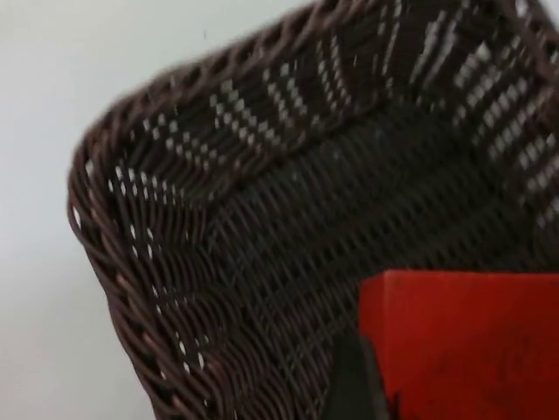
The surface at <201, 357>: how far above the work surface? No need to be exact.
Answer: Relative to the work surface, the height of the surface at <201, 357> is 4 cm.
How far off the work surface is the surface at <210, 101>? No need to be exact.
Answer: Measured up from the work surface, the surface at <210, 101> is at 6 cm.
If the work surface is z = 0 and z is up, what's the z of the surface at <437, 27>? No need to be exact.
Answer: Relative to the work surface, the height of the surface at <437, 27> is 4 cm.
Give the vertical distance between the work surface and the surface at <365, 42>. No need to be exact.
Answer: Measured up from the work surface, the surface at <365, 42> is at 5 cm.
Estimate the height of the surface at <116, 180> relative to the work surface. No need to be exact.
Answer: The surface at <116, 180> is 5 cm above the work surface.
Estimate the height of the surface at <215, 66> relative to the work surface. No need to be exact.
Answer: The surface at <215, 66> is 6 cm above the work surface.
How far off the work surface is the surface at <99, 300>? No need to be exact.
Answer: Measured up from the work surface, the surface at <99, 300> is at 0 cm.
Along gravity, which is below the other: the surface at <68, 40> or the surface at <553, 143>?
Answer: The one that's lower is the surface at <68, 40>.
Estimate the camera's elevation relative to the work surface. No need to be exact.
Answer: The camera is 24 cm above the work surface.
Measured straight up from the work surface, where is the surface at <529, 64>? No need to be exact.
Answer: The surface at <529, 64> is 5 cm above the work surface.
